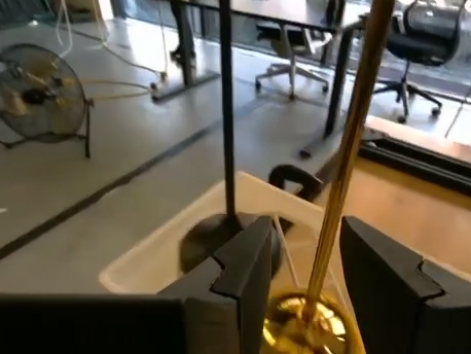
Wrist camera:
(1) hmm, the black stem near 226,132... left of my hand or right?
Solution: My answer: left.
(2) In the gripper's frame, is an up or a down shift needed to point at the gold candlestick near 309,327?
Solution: The gripper should go down.
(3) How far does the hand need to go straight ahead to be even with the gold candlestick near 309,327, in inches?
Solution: 1.4 in in the pointing direction.
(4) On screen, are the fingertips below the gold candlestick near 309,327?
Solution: No.
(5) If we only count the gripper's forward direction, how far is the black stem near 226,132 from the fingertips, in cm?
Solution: Still 7.8 cm.
